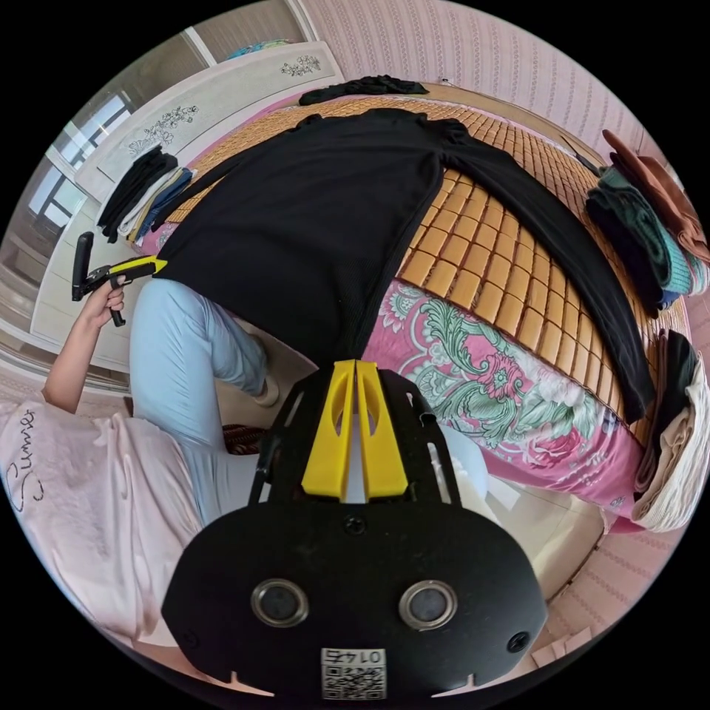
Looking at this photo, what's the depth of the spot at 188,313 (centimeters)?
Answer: 35.2 cm
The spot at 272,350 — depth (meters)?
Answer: 0.786 m
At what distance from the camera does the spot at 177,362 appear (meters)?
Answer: 0.327 m
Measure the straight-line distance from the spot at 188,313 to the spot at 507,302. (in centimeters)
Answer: 54.5 cm
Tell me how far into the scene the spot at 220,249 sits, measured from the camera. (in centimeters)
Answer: 25.3 cm
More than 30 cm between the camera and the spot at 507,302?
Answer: no
